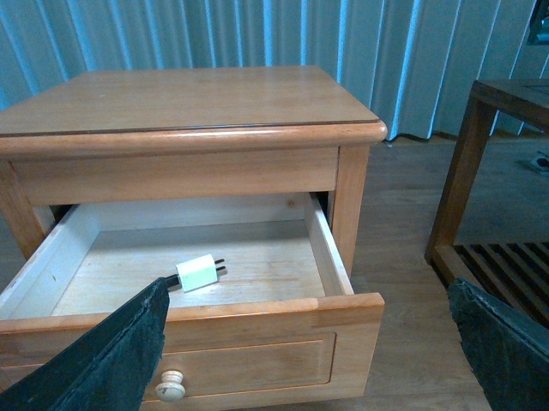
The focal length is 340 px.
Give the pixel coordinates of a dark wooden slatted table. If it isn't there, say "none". <464, 163>
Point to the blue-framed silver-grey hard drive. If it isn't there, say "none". none
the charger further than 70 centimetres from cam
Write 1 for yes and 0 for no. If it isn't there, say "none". 0
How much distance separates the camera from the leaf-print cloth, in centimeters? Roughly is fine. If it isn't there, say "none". none
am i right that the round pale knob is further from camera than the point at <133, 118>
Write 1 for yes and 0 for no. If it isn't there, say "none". 0
